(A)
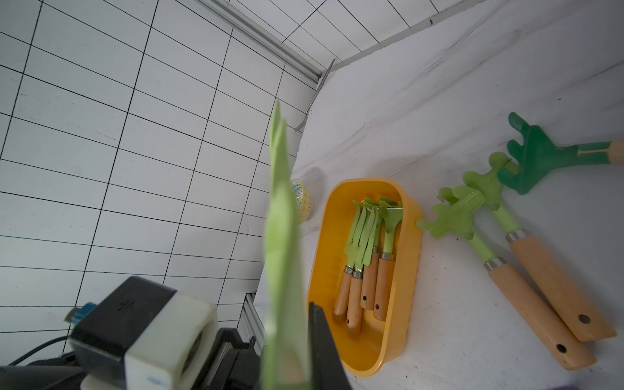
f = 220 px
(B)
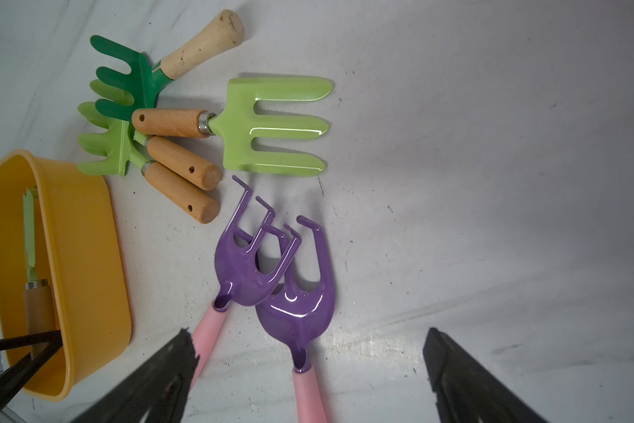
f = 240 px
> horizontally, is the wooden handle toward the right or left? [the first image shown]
right
